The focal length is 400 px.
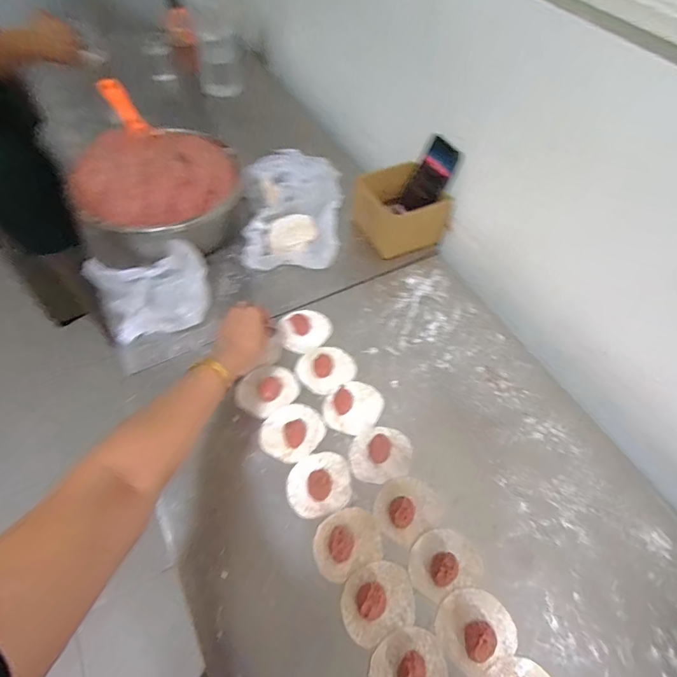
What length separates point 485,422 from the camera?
1.995 ft

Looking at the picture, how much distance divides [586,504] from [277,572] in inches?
16.55

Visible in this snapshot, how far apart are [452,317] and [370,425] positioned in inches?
10.03

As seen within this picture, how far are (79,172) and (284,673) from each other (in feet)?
2.551

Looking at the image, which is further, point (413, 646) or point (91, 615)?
point (91, 615)

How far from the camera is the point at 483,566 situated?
50.1 centimetres

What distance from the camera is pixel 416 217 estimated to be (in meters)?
0.743

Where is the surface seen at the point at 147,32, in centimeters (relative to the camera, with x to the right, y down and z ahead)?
(-51.0, -81.7, 108.0)

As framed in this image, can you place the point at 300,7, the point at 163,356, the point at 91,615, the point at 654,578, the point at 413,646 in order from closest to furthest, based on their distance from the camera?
1. the point at 413,646
2. the point at 654,578
3. the point at 163,356
4. the point at 300,7
5. the point at 91,615

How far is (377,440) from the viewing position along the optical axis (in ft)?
1.878

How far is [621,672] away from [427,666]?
0.217 m

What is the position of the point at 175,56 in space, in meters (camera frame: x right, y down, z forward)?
(-0.469, -0.809, 1.164)

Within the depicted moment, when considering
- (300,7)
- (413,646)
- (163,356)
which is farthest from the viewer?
(300,7)

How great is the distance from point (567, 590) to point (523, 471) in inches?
5.65

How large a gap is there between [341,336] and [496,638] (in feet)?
1.438

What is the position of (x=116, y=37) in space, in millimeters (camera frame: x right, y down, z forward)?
(-558, -756, 1017)

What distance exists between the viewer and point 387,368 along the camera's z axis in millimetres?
650

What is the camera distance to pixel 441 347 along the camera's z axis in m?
0.677

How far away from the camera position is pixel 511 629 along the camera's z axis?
0.465 m

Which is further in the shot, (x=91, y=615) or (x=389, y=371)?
(x=91, y=615)

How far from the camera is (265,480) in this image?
0.544 metres

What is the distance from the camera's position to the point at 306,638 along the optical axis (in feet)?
1.494
